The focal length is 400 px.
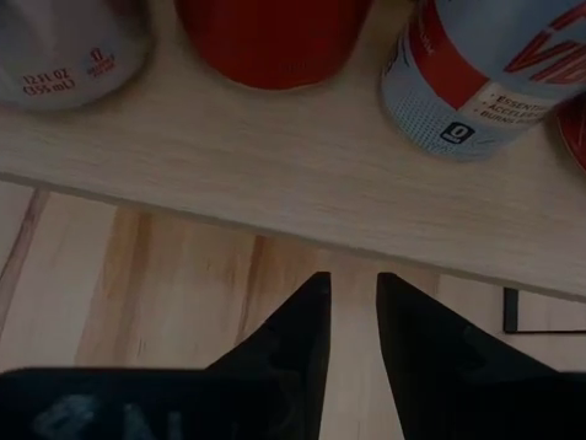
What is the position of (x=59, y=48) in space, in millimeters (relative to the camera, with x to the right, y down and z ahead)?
(-57, -42, 101)

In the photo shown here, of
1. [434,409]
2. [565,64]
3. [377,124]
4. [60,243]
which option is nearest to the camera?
[434,409]

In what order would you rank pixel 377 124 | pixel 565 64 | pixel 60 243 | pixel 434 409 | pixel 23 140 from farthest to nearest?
pixel 60 243 > pixel 377 124 > pixel 23 140 > pixel 565 64 > pixel 434 409

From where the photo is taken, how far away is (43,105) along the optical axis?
118mm

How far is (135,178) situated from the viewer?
5.21 inches

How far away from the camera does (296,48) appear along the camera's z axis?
116mm

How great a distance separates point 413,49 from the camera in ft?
0.391

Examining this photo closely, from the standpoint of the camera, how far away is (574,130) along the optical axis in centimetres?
14.3

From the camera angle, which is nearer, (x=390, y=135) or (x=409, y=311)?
(x=409, y=311)

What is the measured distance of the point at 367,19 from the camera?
0.537ft

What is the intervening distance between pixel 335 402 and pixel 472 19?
23.4 centimetres

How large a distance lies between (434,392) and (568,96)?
92 mm

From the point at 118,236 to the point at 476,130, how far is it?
0.228m

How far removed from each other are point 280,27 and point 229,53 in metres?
0.022

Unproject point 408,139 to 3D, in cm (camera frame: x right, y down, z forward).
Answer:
(4.4, -3.1, 15.0)

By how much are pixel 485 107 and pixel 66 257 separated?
253mm

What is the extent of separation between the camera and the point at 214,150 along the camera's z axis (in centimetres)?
13.8

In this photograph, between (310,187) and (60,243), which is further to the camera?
(60,243)

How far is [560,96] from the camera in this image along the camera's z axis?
0.340ft

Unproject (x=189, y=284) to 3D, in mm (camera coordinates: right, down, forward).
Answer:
(-67, 42, 265)

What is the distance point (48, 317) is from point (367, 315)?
7.94 inches

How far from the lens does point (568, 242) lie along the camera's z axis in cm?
14.7

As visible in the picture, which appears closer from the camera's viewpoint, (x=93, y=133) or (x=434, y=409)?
(x=434, y=409)
